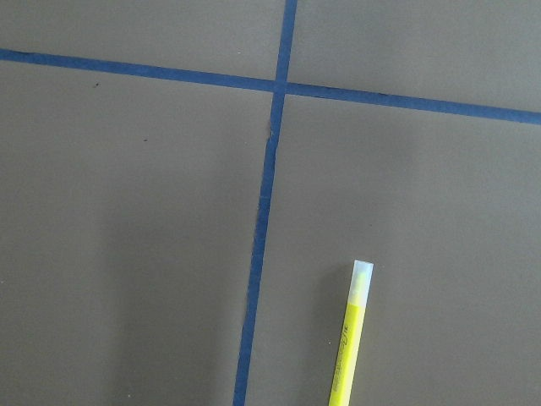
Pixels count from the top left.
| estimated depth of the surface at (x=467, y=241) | 33.5 cm |
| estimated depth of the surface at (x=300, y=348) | 33.4 cm |
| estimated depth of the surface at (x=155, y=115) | 34.1 cm |
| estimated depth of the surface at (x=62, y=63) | 34.4 cm |
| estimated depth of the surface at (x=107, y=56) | 34.3 cm |
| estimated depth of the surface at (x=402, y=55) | 34.0 cm |
